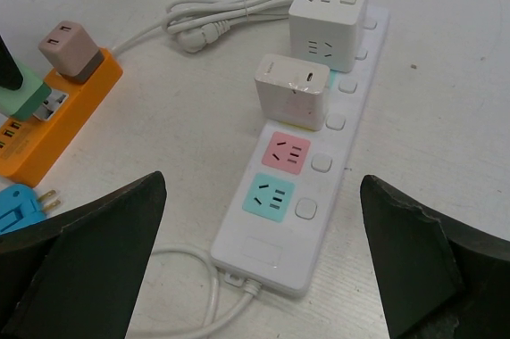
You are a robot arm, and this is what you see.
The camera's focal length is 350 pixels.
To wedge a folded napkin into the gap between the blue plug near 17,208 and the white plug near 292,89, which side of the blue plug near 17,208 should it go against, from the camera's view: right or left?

right

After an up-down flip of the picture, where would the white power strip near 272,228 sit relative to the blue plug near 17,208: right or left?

right

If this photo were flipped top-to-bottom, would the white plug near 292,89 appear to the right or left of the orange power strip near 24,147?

right

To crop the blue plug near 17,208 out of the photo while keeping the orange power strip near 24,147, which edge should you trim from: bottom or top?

bottom

